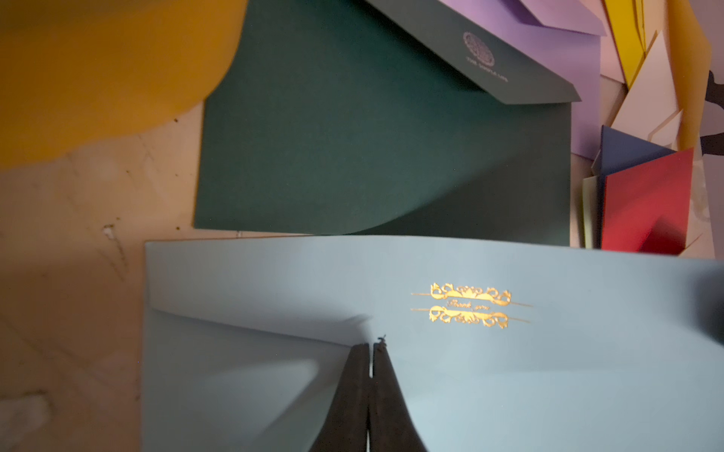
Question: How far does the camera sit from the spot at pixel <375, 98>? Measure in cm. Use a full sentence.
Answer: The spot at pixel <375, 98> lies at roughly 10.5 centimetres from the camera.

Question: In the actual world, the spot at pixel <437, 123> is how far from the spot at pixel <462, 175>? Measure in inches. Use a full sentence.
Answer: From the spot at pixel <437, 123> to the spot at pixel <462, 175> it is 1.1 inches.

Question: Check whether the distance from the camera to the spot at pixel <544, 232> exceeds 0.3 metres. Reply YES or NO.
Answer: NO

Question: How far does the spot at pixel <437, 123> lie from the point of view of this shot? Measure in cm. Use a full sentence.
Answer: In this image, the depth of the spot at pixel <437, 123> is roughly 12.1 centimetres.

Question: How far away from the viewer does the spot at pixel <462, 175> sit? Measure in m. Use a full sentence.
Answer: Measured from the camera, the spot at pixel <462, 175> is 0.127 metres away.

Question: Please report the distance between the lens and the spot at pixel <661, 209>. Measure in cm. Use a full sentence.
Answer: The spot at pixel <661, 209> is at a depth of 23.5 centimetres.

